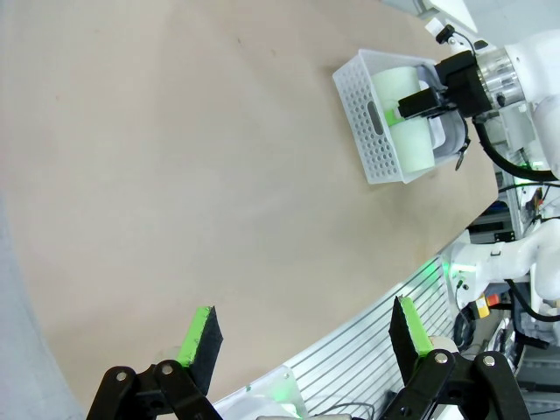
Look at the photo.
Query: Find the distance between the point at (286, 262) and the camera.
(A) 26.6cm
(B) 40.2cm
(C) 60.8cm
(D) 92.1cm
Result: B
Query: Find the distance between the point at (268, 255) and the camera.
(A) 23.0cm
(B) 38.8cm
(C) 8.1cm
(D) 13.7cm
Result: B
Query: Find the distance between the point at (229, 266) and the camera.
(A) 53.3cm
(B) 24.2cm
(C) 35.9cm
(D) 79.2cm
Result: C
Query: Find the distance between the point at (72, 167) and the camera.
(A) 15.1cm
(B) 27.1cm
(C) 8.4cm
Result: B
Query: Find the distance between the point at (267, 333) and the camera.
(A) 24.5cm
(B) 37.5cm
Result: B
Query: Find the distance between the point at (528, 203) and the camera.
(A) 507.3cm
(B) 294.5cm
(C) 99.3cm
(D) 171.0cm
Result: D
